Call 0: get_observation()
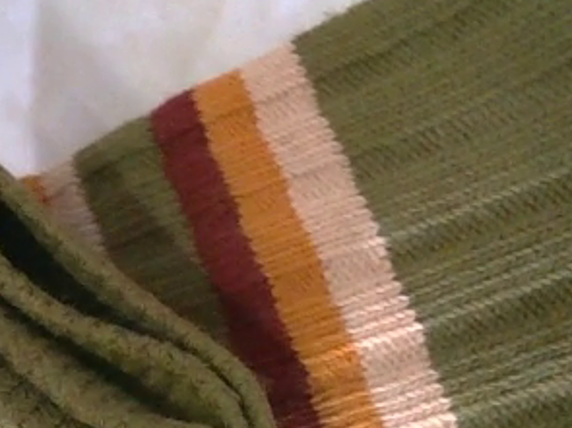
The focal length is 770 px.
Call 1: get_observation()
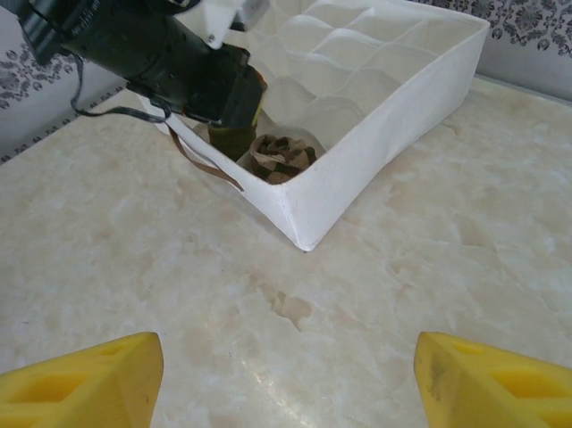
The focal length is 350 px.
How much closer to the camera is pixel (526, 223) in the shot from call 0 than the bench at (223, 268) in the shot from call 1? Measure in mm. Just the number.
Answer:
279
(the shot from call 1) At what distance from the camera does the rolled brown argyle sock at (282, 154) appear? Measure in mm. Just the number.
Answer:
321
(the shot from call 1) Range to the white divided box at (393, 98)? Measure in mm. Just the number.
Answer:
335
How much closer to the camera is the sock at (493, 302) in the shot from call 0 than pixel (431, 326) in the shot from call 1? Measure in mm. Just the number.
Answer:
211
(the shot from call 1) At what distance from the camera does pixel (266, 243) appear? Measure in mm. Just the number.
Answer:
388
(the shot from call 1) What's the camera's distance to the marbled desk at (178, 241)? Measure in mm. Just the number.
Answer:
409
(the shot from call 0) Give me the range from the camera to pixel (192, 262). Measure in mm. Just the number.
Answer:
117
